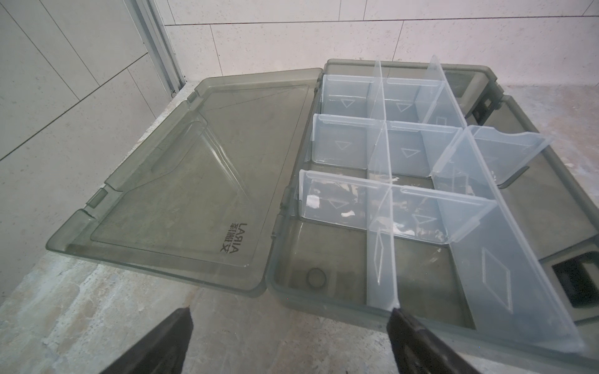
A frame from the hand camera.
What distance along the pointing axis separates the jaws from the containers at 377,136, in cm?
12.4 centimetres
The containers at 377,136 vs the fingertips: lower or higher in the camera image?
higher
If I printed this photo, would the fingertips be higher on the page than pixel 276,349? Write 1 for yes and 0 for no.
1
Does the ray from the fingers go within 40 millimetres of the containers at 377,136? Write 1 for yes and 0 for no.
0
